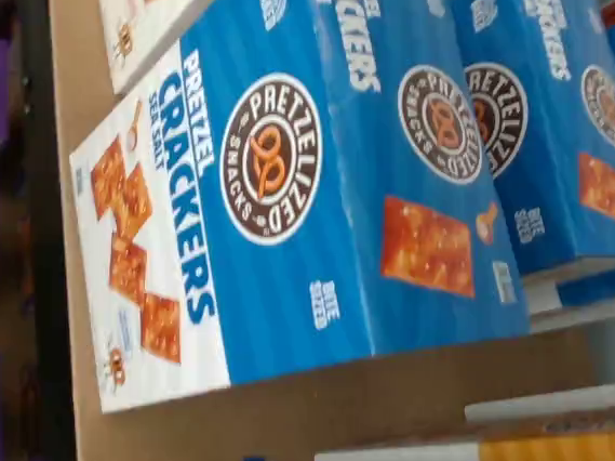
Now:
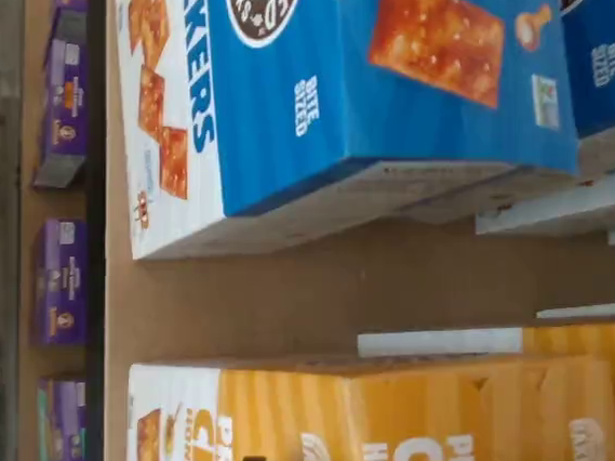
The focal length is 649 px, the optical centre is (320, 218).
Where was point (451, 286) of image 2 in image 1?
[391, 394]
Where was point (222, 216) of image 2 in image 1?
[226, 384]
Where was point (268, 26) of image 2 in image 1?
[273, 229]
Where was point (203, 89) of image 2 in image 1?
[199, 268]
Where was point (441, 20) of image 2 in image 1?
[428, 233]
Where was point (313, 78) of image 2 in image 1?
[331, 282]
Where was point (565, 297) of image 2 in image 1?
[487, 389]
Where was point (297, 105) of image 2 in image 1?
[314, 302]
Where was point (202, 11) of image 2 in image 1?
[194, 201]
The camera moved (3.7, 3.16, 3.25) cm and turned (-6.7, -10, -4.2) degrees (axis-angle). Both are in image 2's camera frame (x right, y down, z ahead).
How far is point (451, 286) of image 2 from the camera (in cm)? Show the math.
In image 1: (391, 394)
Lens distortion: small
Corrected for the turn = (391, 394) rotated by (6.7, 10, 4.2) degrees = (495, 328)
Parallax in x = 495 - 451 = 44 px
Pixels from centre = 495 - 320 = 175 px
Depth = (focal length * move right - pixels from centre * move ahead) / parallax = (649 * 3.7 - 175 * 3.25) / 44 = (2401.3 - 568.75) / 44 = 1832.55 / 44 = 41.6 cm
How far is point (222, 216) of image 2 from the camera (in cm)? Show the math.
In image 1: (226, 384)
Lens distortion: small
Corrected for the turn = (226, 384) rotated by (6.7, 10, 4.2) degrees = (332, 301)
Parallax in x = 332 - 222 = 110 px
Pixels from centre = 332 - 320 = 12 px
Depth = (focal length * move right - pixels from centre * move ahead) / parallax = (649 * 3.7 - 12 * 3.25) / 110 = (2401.3 - 39) / 110 = 2362.3 / 110 = 21.5 cm
